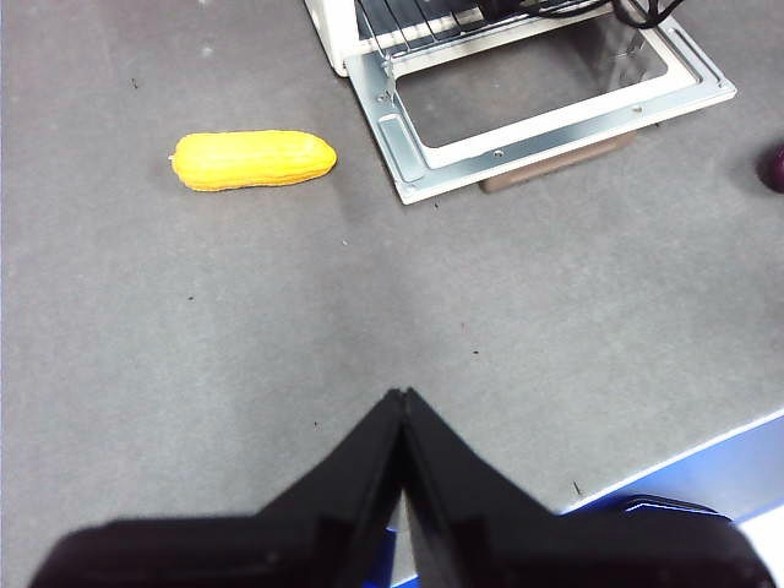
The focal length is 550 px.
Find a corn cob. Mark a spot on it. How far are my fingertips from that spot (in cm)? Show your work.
Where the fingertips would meet: at (405, 428), depth ≈ 12.3 cm
Corn cob: at (254, 161), depth ≈ 46.3 cm
Forward = object depth - fingertip depth = 46.3 - 12.3 = 34.0 cm
Right of the fingertips ≈ -12.3 cm
Down from the fingertips ≈ -14.1 cm
Total distance = √(forward² + right² + down²) = √(34.0² + (-12.3)² + (-14.1)²) = 38.8 cm
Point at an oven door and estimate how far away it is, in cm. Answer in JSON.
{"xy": [417, 161], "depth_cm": 43.9}
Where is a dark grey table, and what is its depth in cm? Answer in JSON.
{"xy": [246, 319], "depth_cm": 44.5}
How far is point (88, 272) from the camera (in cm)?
46.7
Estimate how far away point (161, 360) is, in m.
0.435
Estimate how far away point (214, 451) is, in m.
0.406
